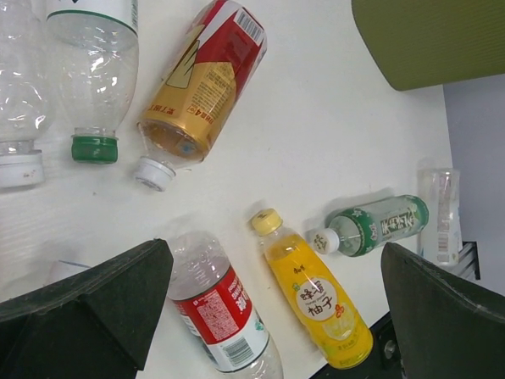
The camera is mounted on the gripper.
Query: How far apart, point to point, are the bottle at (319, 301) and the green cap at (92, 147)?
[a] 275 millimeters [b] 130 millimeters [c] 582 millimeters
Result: a
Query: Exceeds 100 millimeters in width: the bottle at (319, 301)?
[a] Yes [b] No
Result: b
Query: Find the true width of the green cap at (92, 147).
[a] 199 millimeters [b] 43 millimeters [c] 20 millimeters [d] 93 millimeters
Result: c
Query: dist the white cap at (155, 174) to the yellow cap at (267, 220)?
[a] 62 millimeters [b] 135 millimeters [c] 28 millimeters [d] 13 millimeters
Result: b
